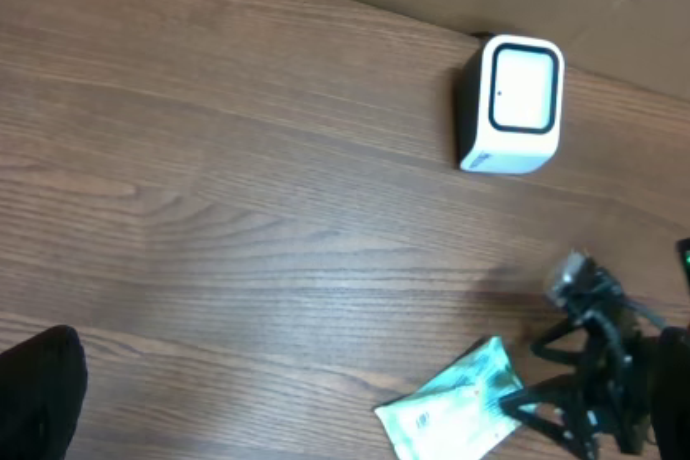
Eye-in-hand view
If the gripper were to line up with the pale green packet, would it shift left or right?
Right

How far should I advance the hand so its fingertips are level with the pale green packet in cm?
26.2 centimeters

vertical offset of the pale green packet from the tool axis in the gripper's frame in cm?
Down 34.8 centimeters

